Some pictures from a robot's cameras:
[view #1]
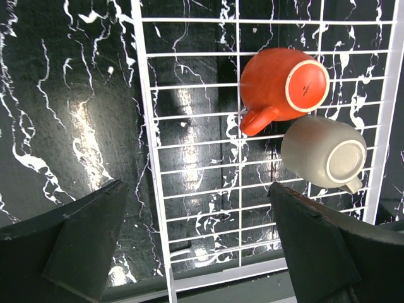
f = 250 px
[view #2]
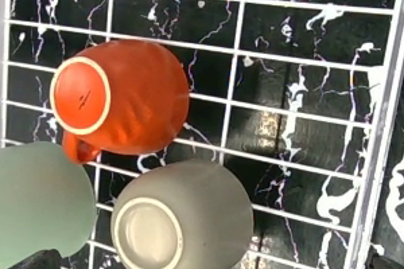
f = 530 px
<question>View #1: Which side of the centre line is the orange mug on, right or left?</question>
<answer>right</answer>
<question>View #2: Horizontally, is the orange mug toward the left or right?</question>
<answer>left</answer>
